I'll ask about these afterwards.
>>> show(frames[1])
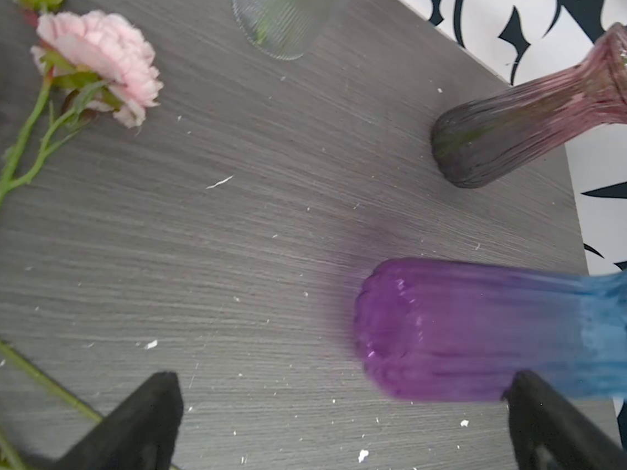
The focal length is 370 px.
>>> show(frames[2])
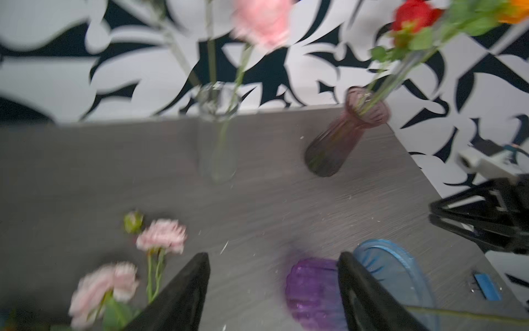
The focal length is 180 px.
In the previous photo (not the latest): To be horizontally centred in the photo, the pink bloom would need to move right.
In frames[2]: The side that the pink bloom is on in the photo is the left.
